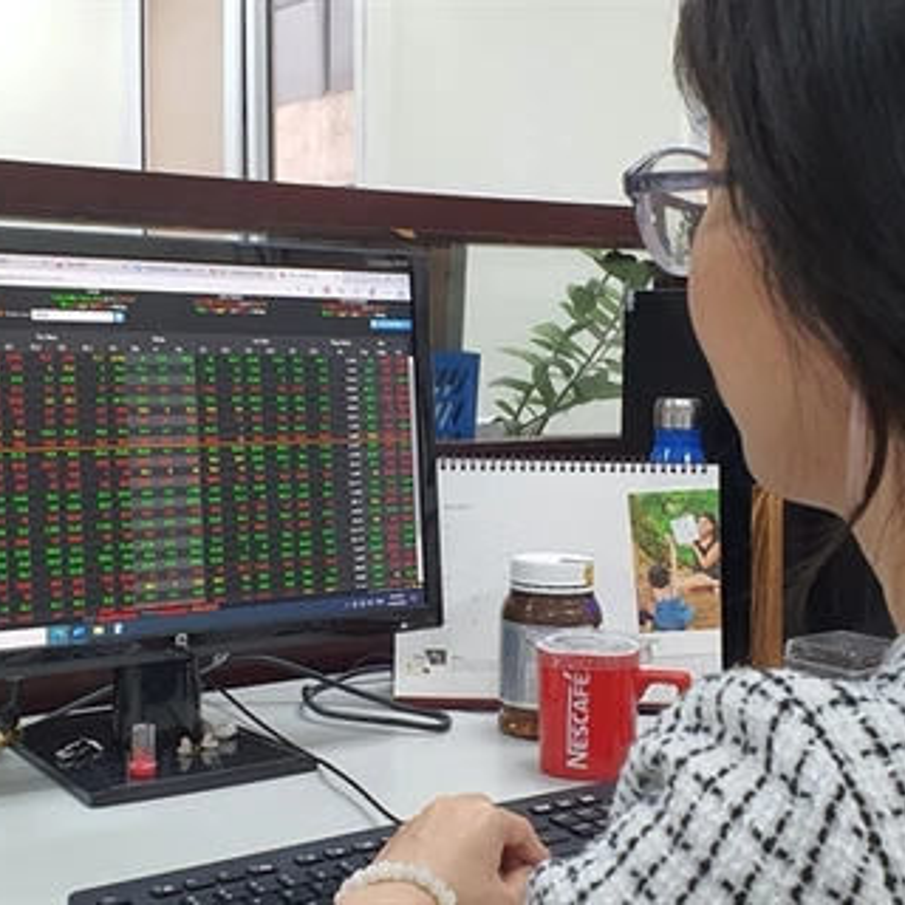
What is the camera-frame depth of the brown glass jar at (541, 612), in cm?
124.9
